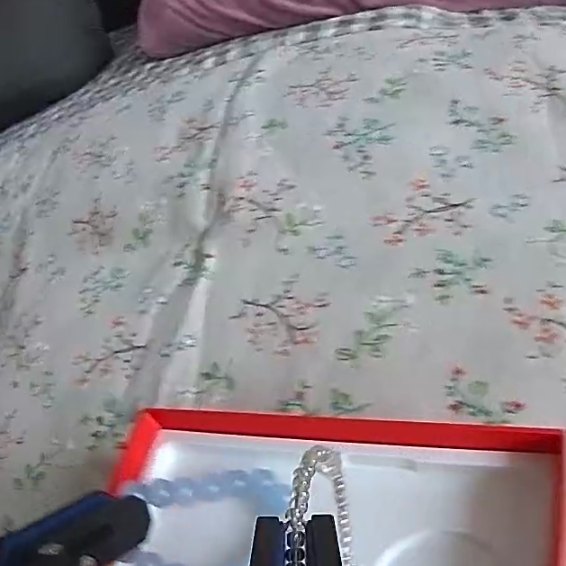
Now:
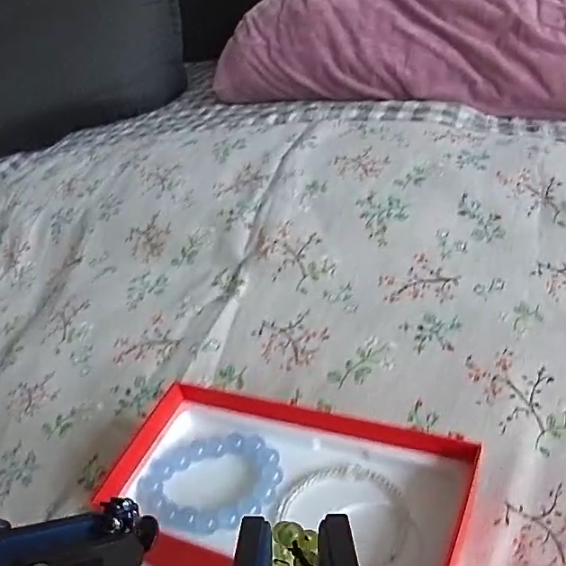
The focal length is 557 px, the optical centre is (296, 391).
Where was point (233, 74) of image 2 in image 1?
[157, 25]
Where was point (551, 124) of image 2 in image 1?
[527, 10]
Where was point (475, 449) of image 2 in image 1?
[558, 437]
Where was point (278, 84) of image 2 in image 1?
[209, 24]
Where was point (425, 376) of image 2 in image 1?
[458, 334]
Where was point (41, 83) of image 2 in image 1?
out of view
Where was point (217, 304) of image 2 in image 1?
[184, 289]
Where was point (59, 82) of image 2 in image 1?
out of view
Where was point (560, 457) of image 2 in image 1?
out of view
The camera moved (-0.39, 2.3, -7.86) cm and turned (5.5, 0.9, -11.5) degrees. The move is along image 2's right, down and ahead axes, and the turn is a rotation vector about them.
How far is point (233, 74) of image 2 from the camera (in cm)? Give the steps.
In image 1: (157, 25)
Lens distortion: too large to triangulate
Depth ≈ 65.3 cm
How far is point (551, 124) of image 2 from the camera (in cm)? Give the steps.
In image 1: (527, 10)
Lens distortion: too large to triangulate
Depth ≈ 51.8 cm
